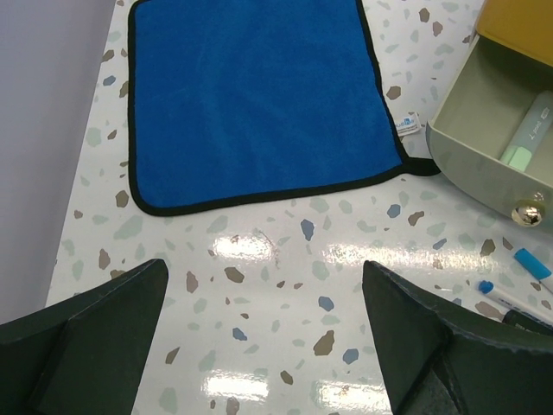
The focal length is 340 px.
**How far off is the blue cloth seen at (260,96) from whoever took this picture?
[a] 37.1cm
[b] 9.0cm
[c] 23.1cm
[d] 14.4cm**
[a]

**depth of the grey drawer seen at (475,185)
[a] 29.6cm
[b] 15.8cm**
[a]

**The pale green marker seen at (529,130) is how far from the camera?
[a] 31.6cm
[b] 16.8cm**
[a]

